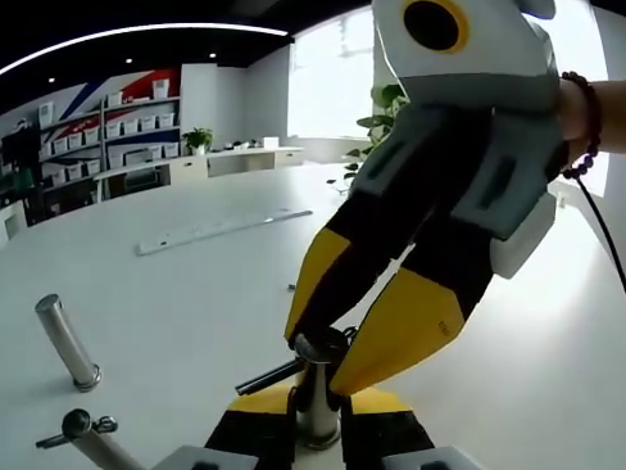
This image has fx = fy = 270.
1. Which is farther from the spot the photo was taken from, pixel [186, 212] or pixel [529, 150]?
Pixel [186, 212]
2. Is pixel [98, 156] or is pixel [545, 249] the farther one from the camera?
Pixel [98, 156]
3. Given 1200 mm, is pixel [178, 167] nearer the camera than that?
No
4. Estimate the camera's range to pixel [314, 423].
99 mm
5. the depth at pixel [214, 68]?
4550 mm
